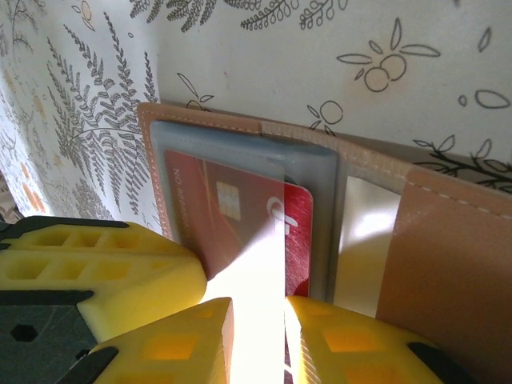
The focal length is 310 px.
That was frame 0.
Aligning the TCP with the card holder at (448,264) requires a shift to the right.
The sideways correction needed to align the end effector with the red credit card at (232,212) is 9 millimetres left.
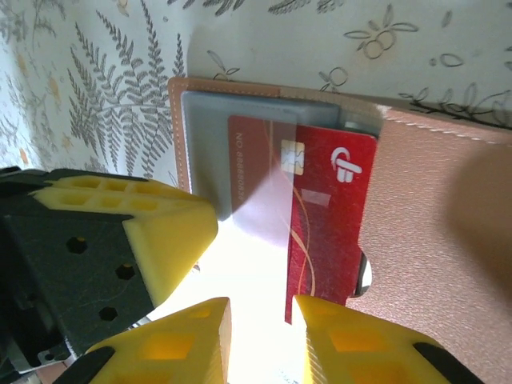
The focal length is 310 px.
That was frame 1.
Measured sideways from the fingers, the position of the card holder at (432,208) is 49 millimetres right.
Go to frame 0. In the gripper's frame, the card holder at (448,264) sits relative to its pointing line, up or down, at 35 millimetres up.
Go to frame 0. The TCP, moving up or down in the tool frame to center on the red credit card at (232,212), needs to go 27 millimetres up.
